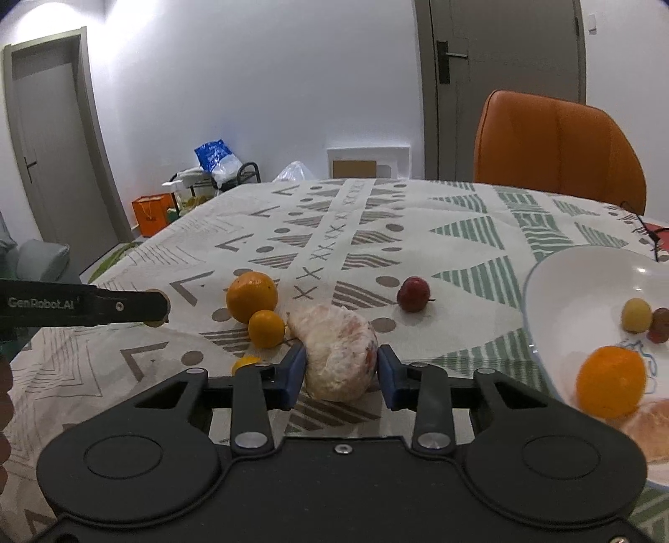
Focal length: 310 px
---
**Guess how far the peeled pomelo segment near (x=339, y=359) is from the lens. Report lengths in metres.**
Around 0.132 m

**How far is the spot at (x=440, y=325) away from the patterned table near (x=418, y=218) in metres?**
Around 0.168 m

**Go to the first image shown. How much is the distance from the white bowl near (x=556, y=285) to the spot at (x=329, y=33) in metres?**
Around 1.707 m

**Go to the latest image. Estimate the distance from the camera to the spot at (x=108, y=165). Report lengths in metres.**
Around 1.957 m

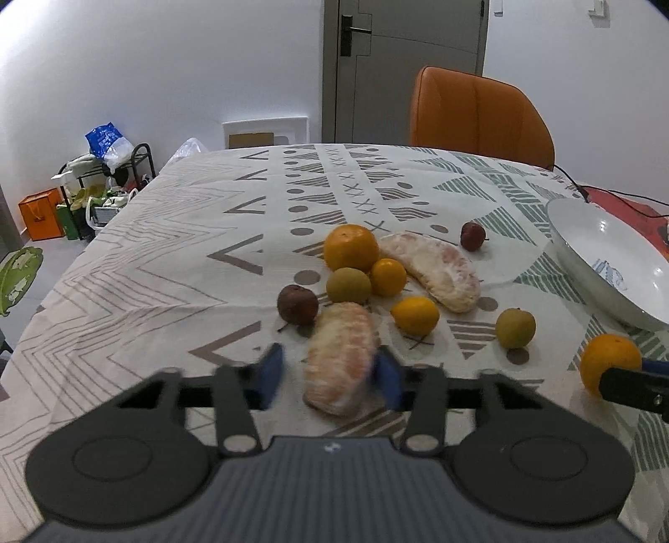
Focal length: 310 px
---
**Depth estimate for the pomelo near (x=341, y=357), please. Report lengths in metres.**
Around 0.132 m

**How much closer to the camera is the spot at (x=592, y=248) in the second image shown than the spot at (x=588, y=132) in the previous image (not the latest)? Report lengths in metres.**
0.248 m

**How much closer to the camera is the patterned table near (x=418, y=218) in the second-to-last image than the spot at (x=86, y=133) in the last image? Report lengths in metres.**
0.987 m

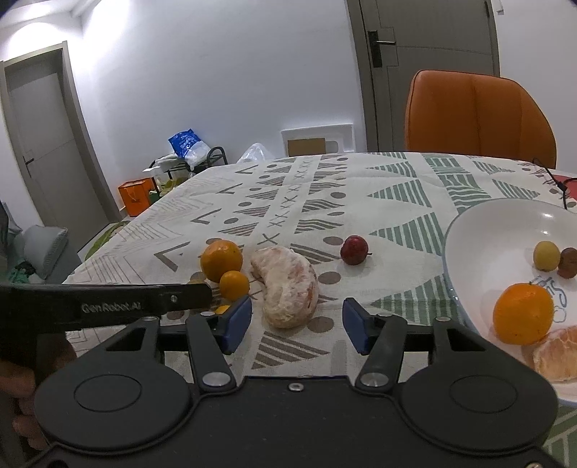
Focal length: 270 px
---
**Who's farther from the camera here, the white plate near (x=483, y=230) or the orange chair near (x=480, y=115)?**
The orange chair

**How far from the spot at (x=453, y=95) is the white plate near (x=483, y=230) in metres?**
Around 0.570 m

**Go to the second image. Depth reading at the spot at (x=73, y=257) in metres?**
Around 1.437 m

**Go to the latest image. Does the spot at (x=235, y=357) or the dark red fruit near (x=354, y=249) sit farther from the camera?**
The dark red fruit near (x=354, y=249)

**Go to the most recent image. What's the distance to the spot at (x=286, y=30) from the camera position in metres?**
Around 1.280 m

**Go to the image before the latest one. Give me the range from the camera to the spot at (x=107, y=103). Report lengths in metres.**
Around 1.253 m

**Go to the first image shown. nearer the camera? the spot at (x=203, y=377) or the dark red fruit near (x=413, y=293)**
The spot at (x=203, y=377)

